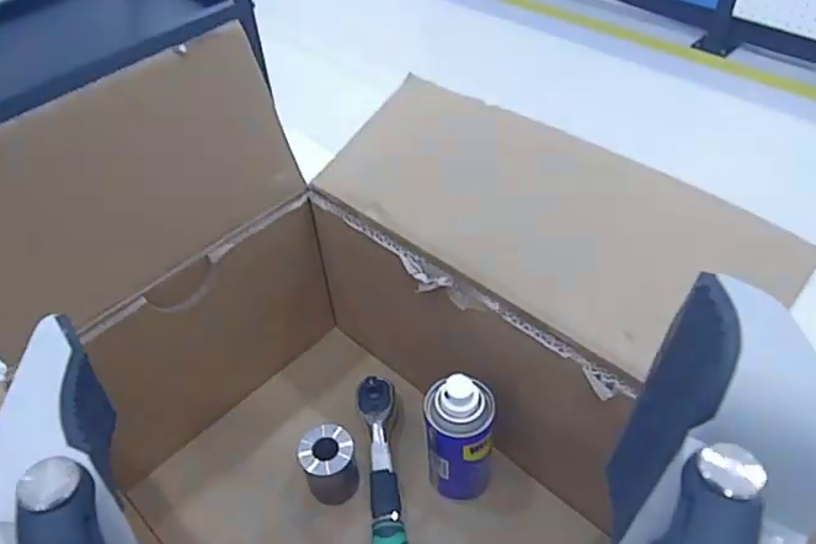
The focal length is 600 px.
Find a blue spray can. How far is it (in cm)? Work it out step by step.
Pixel: (454, 440)
Edges: (426, 436), (491, 436)
Size in the image = 491 - 426 = 65 px
True size ≈ 3.9 cm
Distance from the camera = focal length · true size / size in the image = 600 · 3.9 / 65 = 36.0 cm
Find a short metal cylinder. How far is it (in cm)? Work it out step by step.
Pixel: (329, 465)
Edges: (315, 427), (347, 500)
Size in the image = √((347 - 315)² + (500 - 427)²) = 80 px
True size ≈ 5.7 cm
Distance from the camera = focal length · true size / size in the image = 600 · 5.7 / 80 = 42.8 cm
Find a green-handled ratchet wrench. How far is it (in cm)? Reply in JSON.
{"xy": [384, 515], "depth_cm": 39.4}
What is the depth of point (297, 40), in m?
2.400
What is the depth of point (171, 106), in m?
0.361
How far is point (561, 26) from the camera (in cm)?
234.0
